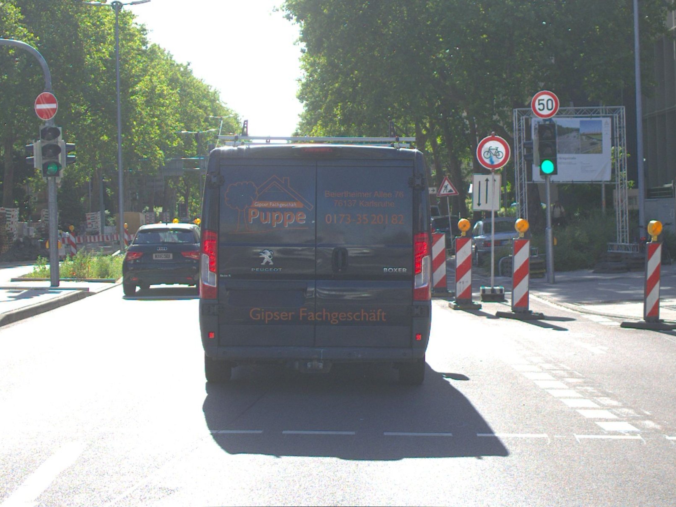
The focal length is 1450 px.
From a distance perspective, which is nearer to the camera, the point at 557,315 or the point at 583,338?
the point at 583,338

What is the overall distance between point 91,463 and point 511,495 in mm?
2652

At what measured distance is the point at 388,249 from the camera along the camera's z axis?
12.1m

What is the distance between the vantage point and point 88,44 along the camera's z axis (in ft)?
250

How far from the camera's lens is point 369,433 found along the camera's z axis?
10.5m

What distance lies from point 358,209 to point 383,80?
40.1m

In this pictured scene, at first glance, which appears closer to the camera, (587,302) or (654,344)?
(654,344)

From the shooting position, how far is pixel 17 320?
2114 centimetres

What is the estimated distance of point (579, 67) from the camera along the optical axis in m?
48.1

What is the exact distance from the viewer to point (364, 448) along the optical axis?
9.81m

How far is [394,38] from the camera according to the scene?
164ft

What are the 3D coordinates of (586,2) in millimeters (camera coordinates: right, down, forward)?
(8055, -8099, 47043)

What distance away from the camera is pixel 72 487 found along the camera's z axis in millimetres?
8389

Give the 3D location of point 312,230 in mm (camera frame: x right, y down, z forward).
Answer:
(-214, -189, 12122)

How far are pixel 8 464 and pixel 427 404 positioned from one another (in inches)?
171

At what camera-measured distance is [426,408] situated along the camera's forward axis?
38.9ft

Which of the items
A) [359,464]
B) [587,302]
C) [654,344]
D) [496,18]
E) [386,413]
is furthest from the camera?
[496,18]

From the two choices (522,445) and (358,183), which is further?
(358,183)

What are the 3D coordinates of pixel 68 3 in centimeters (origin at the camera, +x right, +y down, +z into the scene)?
(-1395, -1285, 7466)

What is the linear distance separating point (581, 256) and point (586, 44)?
43.7 feet

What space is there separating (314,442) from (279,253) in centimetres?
247

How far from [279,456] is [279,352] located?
2660mm

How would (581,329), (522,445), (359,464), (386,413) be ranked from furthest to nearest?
(581,329)
(386,413)
(522,445)
(359,464)
